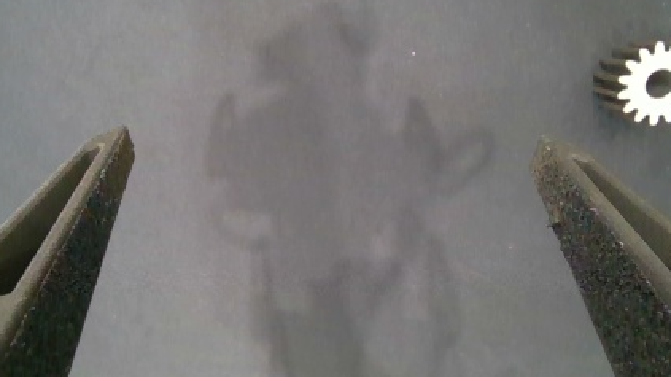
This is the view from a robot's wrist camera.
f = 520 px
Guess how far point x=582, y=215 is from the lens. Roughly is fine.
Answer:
11 cm
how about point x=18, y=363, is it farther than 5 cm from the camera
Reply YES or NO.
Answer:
YES
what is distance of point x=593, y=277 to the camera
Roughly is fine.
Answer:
11 cm
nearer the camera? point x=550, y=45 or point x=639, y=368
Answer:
Point x=639, y=368
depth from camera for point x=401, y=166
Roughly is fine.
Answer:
31 cm
